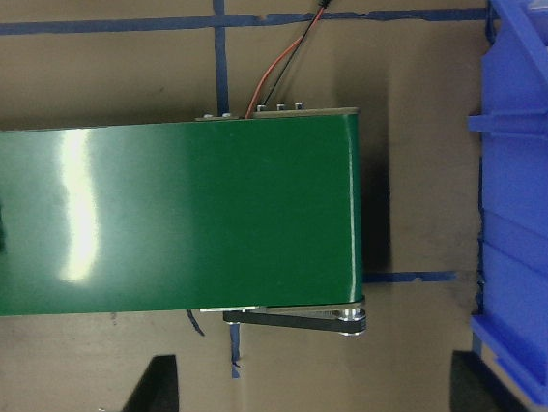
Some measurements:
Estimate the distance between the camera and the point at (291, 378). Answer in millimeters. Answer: around 453 millimetres
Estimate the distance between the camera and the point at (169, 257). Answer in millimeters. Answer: around 361 millimetres
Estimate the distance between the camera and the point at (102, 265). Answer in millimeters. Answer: around 363 millimetres
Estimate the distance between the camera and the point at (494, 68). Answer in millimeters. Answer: around 361 millimetres
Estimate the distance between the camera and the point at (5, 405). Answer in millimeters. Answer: around 465 millimetres
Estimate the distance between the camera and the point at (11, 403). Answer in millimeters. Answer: around 464 millimetres
